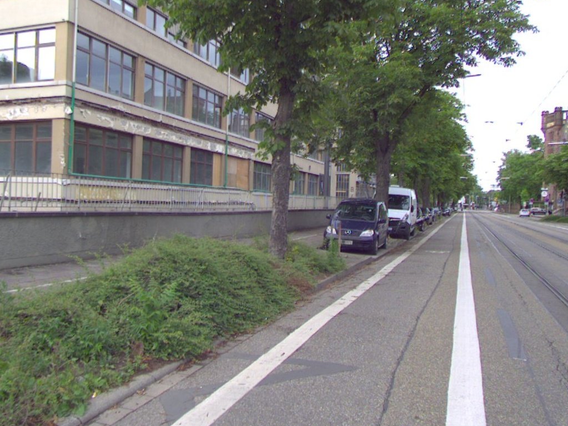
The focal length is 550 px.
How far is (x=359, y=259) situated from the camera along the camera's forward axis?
14.9 meters

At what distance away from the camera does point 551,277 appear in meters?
12.5

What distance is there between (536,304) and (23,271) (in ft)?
27.1

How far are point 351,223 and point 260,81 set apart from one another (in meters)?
8.12

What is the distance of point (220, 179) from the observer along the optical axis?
1582 inches

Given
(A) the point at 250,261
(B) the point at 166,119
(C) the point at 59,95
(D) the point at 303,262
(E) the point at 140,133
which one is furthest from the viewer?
(B) the point at 166,119

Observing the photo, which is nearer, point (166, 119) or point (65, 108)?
point (65, 108)

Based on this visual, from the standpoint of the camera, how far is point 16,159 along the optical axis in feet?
93.6

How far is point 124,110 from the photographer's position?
91.1ft

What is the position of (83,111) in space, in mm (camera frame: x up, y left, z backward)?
(4548, 9299, -24568)

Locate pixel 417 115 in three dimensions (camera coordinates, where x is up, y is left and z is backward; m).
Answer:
(4.57, -6.44, -27.81)

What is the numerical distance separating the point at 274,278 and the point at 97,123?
20.0 m

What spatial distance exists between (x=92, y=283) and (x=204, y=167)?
105 ft

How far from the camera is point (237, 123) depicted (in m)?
43.0

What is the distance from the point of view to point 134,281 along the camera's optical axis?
5.97 meters

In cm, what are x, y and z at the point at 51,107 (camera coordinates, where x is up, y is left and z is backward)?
(455, 1041, -2351)

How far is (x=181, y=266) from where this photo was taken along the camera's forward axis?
6523 mm

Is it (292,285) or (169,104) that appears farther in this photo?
(169,104)

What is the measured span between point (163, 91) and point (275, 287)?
2602 cm

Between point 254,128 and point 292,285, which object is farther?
point 254,128

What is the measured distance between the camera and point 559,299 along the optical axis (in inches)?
376

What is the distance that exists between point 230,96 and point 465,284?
5.74 meters

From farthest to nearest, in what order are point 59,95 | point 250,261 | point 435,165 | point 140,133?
point 435,165 > point 140,133 > point 59,95 > point 250,261
